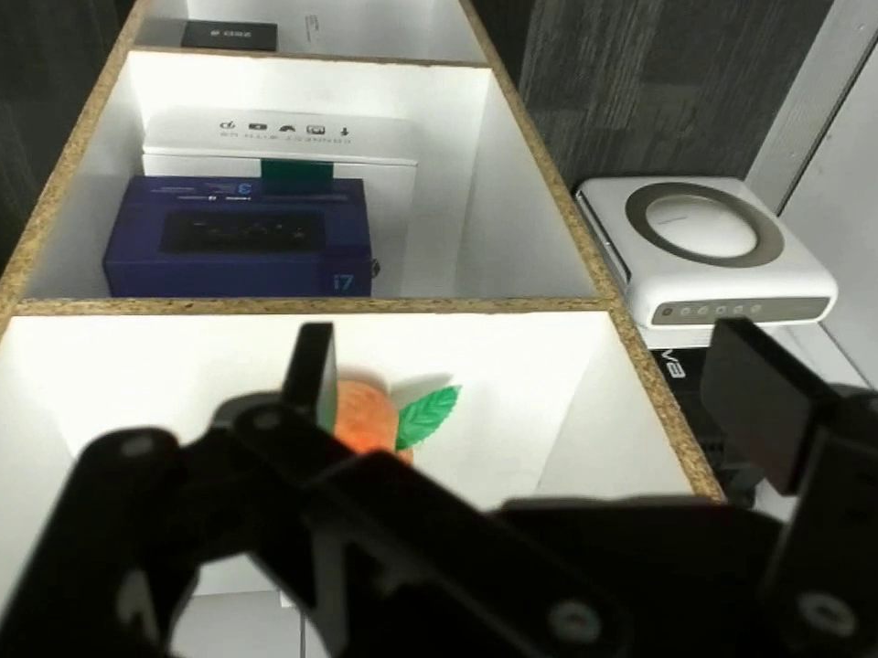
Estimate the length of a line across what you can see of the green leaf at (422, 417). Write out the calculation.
Real size ~ 3.4 cm
Edges: (397, 433), (457, 397)
Size in pixels = sqrt((457 - 397)**2 + (433 - 397)**2) = 70 px
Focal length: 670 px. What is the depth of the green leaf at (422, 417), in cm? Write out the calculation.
Depth = focal length * real size / size in pixels = 670 * 3.4 / 70 = 32.5 cm
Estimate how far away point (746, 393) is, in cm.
13.9
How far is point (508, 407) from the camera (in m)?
0.338
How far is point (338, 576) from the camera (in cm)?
9.1
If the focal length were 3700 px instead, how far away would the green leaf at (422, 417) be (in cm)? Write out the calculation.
Depth = focal length * real size / size in pixels = 3700 * 3.4 / 70 = 179.7 cm
